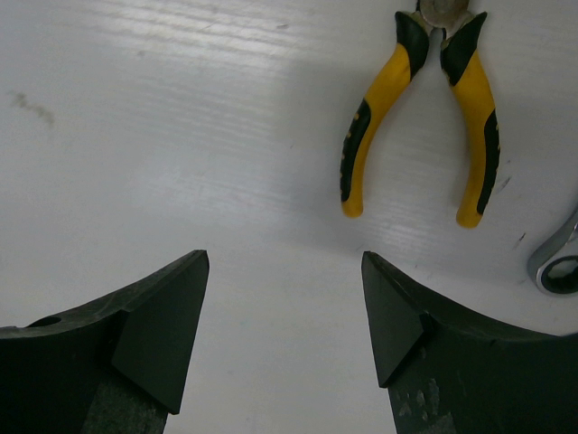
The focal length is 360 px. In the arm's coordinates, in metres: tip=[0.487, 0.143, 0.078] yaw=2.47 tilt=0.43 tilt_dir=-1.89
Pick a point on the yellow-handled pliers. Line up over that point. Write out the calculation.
Yellow-handled pliers: at (448, 15)
Spot straight below the gripper: (304, 199)
Offset right in the picture ≈ 0.061 m
Offset up in the picture ≈ 0.092 m
Picture right, in the arm's axes = (cos(yaw), sin(yaw)) = (cos(2.47), sin(2.47)) = (-0.783, 0.622)
Picture up, in the arm's axes = (-sin(yaw), cos(yaw)) = (-0.622, -0.783)
Move = offset right × picture right + offset up × picture up = 0.061 × (-0.783, 0.622) + 0.092 × (-0.622, -0.783) = (-0.105, -0.034) m
Target = tip + move = (0.487, 0.143) + (-0.105, -0.034) = (0.382, 0.109) m
Length of the move = √((-0.105)² + (-0.034)²) = 0.110 m
Lined up to begin with (within 0.02 m)? 0.110 ≥ 0.02, so no
